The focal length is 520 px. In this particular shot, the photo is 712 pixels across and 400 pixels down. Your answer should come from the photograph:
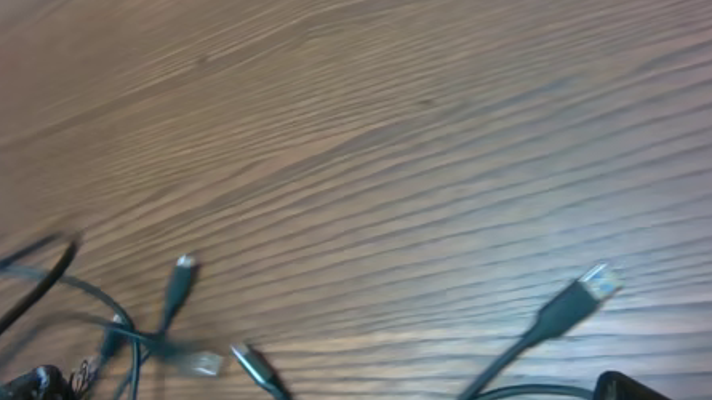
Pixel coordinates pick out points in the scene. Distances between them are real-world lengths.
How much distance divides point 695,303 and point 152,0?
0.445 metres

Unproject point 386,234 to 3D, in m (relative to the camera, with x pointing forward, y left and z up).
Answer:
(0.287, -0.016, -0.019)

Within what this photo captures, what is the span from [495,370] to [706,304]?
3.62 inches

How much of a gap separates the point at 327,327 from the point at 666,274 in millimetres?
165

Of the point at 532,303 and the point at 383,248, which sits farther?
the point at 383,248

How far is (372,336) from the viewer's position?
271 mm

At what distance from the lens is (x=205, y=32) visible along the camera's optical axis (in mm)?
402

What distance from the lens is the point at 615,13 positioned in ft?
0.902

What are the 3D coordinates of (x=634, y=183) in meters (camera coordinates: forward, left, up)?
(0.245, -0.130, 0.008)

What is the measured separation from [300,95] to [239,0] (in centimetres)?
11.3

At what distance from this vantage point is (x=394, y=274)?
10.93 inches

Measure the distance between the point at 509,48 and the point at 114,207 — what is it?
0.966 ft

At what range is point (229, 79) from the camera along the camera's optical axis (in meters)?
0.375

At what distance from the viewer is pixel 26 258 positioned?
404mm

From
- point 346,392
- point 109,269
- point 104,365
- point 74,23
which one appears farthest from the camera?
point 74,23

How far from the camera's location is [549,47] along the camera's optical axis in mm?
284

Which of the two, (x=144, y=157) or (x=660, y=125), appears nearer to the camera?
(x=660, y=125)

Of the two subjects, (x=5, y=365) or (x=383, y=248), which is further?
(x=5, y=365)

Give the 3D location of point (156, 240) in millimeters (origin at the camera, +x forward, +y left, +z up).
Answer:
(354, 139, -28)

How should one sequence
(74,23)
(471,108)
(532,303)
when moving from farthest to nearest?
(74,23) > (471,108) > (532,303)

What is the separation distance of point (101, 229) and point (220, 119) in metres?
0.123

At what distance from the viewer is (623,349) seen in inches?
8.88

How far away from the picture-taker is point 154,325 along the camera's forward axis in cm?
33.1
